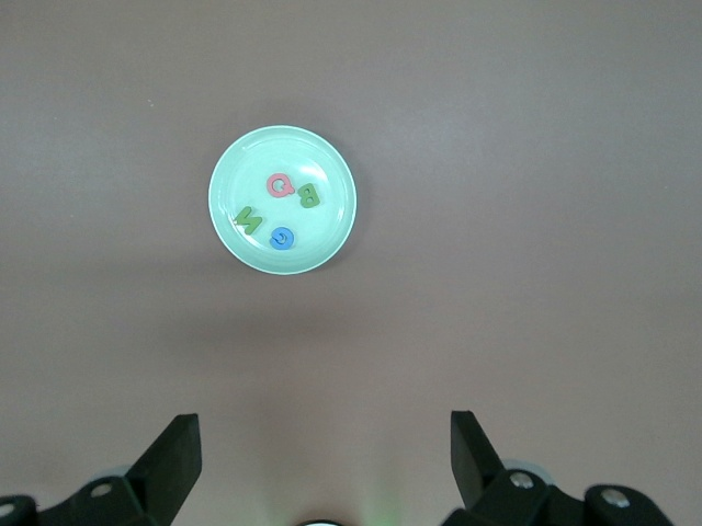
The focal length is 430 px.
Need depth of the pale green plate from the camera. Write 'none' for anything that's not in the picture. 0.576 meters
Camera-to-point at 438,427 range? 0.650 meters
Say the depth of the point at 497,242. 0.599 meters
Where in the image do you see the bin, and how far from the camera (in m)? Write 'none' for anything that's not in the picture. none
